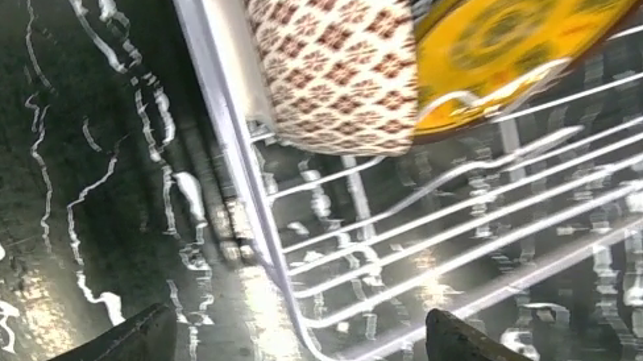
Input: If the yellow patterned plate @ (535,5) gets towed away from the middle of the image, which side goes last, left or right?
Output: Left.
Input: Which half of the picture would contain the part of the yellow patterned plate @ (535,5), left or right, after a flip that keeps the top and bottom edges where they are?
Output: Left.
